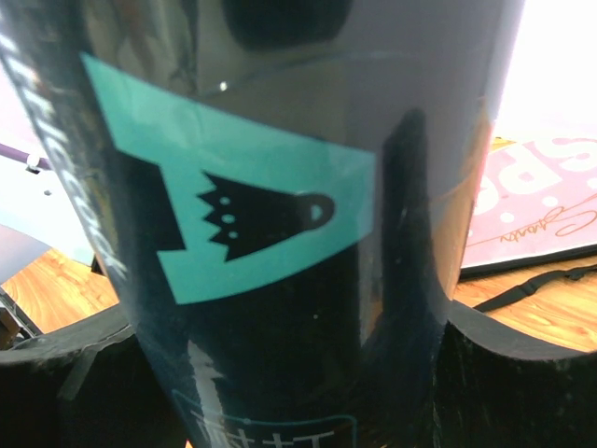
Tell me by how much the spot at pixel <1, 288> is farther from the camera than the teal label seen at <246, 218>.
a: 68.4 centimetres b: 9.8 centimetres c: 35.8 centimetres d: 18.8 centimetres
a
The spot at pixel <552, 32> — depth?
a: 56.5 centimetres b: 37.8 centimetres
a
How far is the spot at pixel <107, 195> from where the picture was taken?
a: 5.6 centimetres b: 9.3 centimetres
a
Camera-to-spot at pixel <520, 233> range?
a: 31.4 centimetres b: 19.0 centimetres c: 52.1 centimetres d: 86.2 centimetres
c
